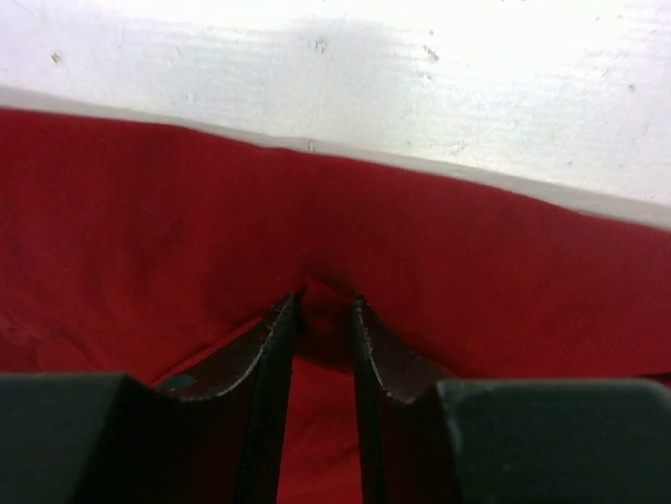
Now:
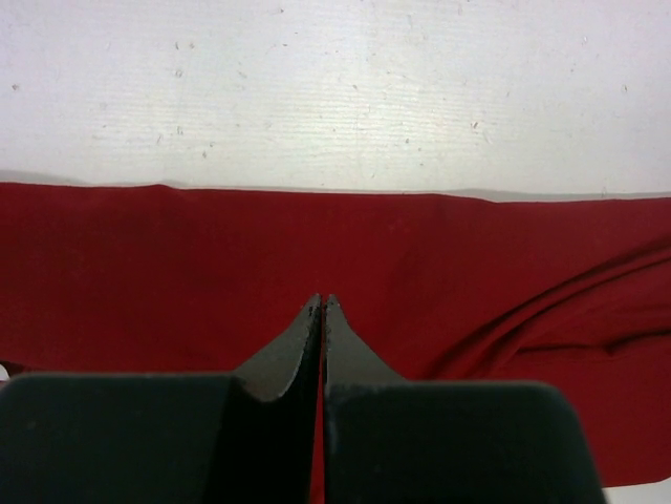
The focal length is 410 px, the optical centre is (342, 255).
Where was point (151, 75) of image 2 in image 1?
[272, 46]
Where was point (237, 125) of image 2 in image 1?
[407, 143]
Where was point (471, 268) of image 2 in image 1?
out of view
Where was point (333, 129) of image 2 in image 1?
[570, 162]
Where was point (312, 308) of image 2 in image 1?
on the gripper
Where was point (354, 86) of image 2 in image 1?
[632, 87]
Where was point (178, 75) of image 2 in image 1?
[319, 48]
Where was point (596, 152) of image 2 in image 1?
out of view
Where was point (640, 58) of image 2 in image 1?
out of view
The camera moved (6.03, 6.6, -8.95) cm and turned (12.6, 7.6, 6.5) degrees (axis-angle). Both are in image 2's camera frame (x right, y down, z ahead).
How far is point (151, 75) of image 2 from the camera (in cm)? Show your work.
Same point in image 1: (272, 46)
Lens distortion: small
Without the rotation = (272, 46) rotated by (-12.6, -7.6, -6.5) degrees = (205, 156)
Parallax in y = 156 - 75 = 81 px
Pixels from centre = 156 - 255 = -99 px
Depth = (focal length · move down - pixels from centre · move ahead) / parallax = (410 · 6.6 - (-99) · (-8.95)) / 81 = (2706 - 886.05) / 81 = 1819.95 / 81 = 22.5 cm
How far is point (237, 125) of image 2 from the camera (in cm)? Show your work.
Same point in image 1: (407, 143)
Lens distortion: small
Without the rotation = (407, 143) rotated by (-12.6, -7.6, -6.5) degrees = (343, 233)
Parallax in y = 233 - 125 = 108 px
Pixels from centre = 233 - 255 = -22 px
Depth = (focal length · move down - pixels from centre · move ahead) / parallax = (410 · 6.6 - (-22) · (-8.95)) / 108 = (2706 - 196.9) / 108 = 2509.1 / 108 = 23.2 cm
